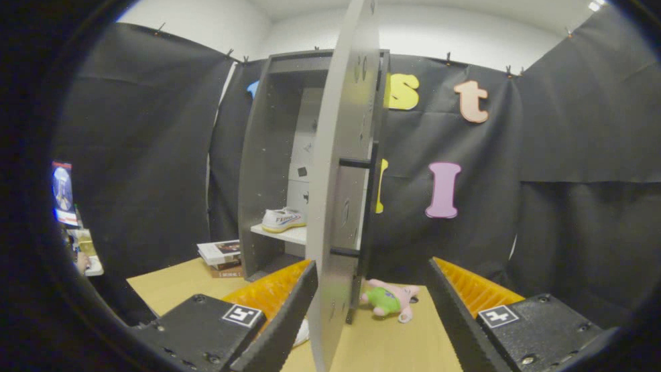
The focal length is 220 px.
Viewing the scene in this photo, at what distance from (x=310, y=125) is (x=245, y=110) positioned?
62.6 centimetres

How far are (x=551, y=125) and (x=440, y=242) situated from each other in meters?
0.859

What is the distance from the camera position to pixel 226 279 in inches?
30.72

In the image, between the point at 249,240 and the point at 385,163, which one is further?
the point at 385,163

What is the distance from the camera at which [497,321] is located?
0.053 metres

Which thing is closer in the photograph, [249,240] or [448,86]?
[249,240]

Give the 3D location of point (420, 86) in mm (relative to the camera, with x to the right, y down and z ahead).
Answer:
(451, -608, 971)

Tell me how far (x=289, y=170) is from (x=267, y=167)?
0.493ft

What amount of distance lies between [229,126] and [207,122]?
16.6 cm

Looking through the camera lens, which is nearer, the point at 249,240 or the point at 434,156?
the point at 249,240

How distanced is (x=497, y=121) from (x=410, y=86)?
1.667 feet

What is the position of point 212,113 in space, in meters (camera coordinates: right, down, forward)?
(-0.789, -0.521, 1.213)

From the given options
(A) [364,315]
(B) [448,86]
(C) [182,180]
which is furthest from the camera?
(C) [182,180]

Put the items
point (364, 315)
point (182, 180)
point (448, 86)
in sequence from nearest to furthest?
point (364, 315), point (448, 86), point (182, 180)

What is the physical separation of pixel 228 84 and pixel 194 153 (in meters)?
0.586

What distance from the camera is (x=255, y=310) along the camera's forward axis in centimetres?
7.8

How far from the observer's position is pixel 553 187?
562mm

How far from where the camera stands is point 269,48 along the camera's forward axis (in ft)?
5.277

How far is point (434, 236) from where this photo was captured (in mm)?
963

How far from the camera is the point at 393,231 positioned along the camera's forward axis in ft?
3.355

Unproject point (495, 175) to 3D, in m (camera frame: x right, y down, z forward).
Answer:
(0.802, -0.059, 0.856)

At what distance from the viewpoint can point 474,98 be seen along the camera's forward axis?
0.871 metres

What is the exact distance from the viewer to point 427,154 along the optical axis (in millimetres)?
969
